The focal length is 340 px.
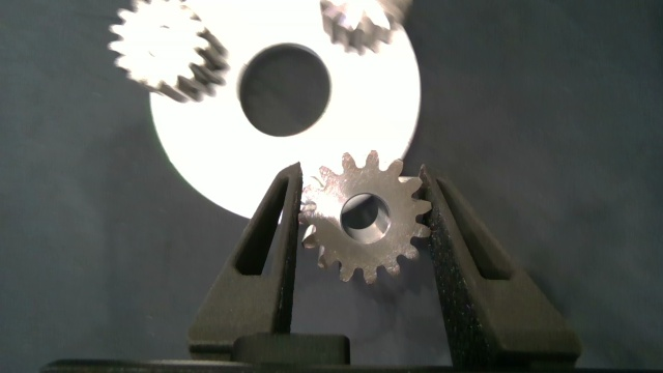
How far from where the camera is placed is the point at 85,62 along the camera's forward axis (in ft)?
0.599

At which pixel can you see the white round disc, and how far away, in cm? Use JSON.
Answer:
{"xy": [207, 155], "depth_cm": 17.6}

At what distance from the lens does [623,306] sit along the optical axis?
0.186m

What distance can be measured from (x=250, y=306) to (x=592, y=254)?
20.1 centimetres

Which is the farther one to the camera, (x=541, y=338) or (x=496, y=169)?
(x=496, y=169)

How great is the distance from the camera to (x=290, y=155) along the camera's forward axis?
6.96 inches

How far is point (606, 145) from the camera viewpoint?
0.188 m

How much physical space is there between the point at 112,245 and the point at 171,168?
0.172 ft

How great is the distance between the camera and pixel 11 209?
181 millimetres

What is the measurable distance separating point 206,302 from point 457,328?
0.061 metres

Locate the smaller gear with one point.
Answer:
[364, 217]

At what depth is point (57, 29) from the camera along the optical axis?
18.3 centimetres

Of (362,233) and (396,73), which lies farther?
(396,73)

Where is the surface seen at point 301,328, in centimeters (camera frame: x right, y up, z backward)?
(-1.6, -7.8, -18.3)

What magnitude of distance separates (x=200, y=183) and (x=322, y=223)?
0.095 m

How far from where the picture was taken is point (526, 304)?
7.1cm

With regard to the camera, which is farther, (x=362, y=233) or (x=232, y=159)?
(x=232, y=159)

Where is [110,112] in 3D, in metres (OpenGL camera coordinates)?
(-0.121, 0.040, -0.182)

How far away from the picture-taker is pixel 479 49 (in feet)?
0.616
